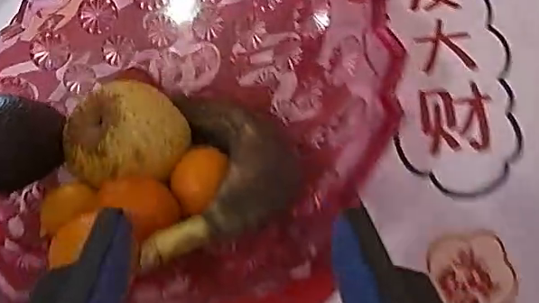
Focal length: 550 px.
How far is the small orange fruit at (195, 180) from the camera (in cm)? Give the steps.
Physical size ≈ 3.5 cm
Endpoints: (181, 208), (212, 147)
Size in pixels = √((212 − 181)² + (208 − 147)²) = 68 px
Distance from the camera = focal length × physical size / size in pixels = 550 × 3.5 / 68 = 28.3 cm
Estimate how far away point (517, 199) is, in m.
0.26
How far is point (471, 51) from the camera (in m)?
0.33
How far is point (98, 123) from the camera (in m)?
0.29
